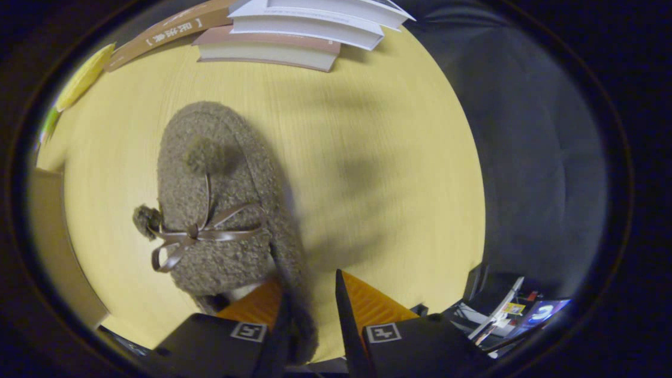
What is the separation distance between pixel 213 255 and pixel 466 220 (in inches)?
13.29

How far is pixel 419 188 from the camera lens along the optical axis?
23.0cm

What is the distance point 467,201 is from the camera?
272 millimetres

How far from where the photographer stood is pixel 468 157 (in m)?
0.284

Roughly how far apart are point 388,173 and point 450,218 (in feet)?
0.443

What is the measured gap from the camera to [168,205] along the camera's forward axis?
0.083 metres

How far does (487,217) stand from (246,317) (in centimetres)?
40.3

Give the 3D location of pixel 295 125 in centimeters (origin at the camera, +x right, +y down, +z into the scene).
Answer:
(-3.9, -7.2, 18.1)

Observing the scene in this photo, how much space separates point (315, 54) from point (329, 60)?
0.061 ft

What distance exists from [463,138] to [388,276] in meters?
0.285

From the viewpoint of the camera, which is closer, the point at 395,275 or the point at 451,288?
the point at 395,275

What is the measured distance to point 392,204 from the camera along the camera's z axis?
0.698 feet

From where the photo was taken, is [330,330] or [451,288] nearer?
[330,330]

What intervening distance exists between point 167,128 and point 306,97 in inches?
5.57

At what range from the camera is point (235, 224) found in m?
0.095

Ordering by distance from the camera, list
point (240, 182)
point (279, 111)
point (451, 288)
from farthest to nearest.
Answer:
point (451, 288), point (279, 111), point (240, 182)

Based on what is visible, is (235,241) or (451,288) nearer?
(235,241)

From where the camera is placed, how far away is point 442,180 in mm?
248

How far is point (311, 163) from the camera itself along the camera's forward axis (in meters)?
0.184

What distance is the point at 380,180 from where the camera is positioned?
0.209 metres

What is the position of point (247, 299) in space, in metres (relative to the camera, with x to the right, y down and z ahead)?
(-0.051, 0.074, 0.089)

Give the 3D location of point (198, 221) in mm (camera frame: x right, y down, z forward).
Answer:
(-72, 18, 84)

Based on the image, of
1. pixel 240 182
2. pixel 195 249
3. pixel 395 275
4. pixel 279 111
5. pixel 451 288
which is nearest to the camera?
pixel 195 249
